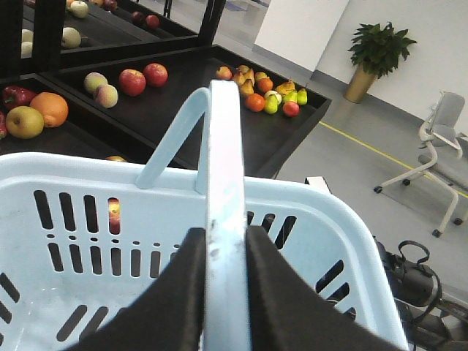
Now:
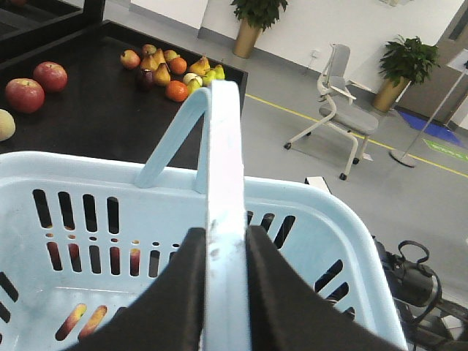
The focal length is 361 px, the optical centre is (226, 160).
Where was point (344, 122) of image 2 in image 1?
[446, 174]
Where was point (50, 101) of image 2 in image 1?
[149, 91]
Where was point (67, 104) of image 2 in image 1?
[162, 96]
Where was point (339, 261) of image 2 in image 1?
moved
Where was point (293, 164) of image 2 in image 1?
[380, 208]
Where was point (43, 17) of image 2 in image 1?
[167, 38]
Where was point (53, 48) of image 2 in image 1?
[164, 57]
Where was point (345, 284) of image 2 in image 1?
moved
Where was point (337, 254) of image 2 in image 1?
moved
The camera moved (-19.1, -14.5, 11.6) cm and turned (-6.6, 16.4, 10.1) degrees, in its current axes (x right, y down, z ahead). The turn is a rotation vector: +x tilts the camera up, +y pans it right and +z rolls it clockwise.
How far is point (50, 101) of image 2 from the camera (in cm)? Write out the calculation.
In image 1: (149, 91)
Lens distortion: small
Without the rotation = (149, 91) rotated by (6.6, -16.4, -10.1) degrees = (9, 63)
Parallax in x = 9 - 50 = -41 px
Pixels from centre = 9 - 226 = -217 px
Depth = (focal length * move right - pixels from centre * move ahead) / parallax = (361 * (-19.1) - (-217) * 11.6) / (-41) = (-6895.1 - (-2517.2)) / (-41) = -4377.9 / (-41) = 106.8 cm
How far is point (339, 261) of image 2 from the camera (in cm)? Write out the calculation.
In image 1: it moved, so can't triangulate
Estimated depth ~ 24.4 cm
